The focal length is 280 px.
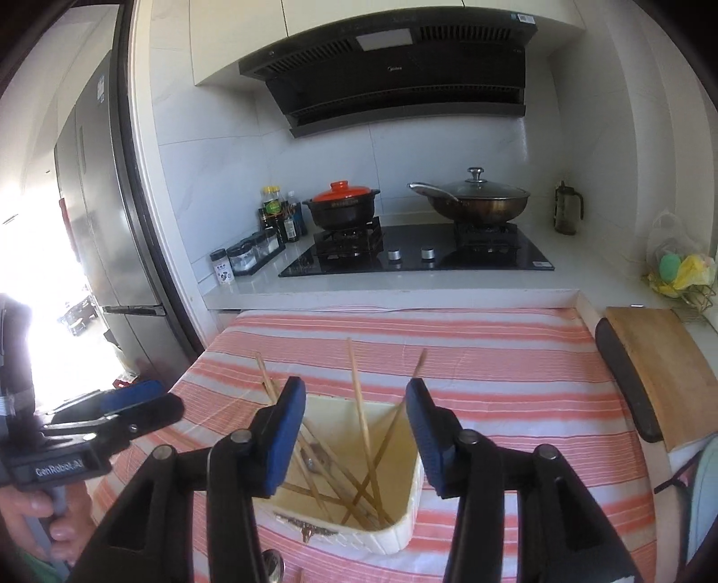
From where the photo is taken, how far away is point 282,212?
41.49 inches

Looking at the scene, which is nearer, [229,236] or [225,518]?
[225,518]

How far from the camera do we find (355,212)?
0.793 m

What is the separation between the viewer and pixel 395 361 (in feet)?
1.565

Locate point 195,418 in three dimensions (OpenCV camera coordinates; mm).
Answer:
(-288, 197, 412)

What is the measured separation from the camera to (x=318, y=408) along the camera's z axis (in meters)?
0.273

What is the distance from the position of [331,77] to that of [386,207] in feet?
1.862

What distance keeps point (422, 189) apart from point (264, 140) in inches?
35.39

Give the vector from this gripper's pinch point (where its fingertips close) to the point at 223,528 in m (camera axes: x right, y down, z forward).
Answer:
(-0.033, 0.017, -0.084)

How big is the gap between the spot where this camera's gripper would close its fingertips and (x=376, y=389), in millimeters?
313

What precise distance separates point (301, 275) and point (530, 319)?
0.587m

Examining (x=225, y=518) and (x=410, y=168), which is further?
(x=410, y=168)

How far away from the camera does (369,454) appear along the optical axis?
0.810 ft

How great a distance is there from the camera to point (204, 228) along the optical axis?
771mm

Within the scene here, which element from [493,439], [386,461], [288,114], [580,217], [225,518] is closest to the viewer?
[225,518]

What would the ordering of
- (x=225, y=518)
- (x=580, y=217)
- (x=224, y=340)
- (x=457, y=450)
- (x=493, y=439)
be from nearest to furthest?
(x=225, y=518)
(x=457, y=450)
(x=493, y=439)
(x=224, y=340)
(x=580, y=217)

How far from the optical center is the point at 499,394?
362 millimetres

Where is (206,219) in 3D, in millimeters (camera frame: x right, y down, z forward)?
(-485, -298, 775)

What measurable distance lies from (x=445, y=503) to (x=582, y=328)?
45.3cm

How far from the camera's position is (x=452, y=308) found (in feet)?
1.879

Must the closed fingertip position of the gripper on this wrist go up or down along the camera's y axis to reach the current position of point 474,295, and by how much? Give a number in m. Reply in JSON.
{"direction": "up", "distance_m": 0.067}

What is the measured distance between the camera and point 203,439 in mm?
371

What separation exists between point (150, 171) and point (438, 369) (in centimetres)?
85.3

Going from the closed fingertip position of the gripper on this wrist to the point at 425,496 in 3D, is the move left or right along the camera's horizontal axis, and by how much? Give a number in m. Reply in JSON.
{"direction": "right", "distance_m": 0.081}

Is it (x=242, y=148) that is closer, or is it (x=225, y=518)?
(x=225, y=518)

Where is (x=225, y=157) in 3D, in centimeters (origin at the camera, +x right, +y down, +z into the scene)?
(-47.2, -55.9, 81.5)

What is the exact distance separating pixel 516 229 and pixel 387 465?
0.708m
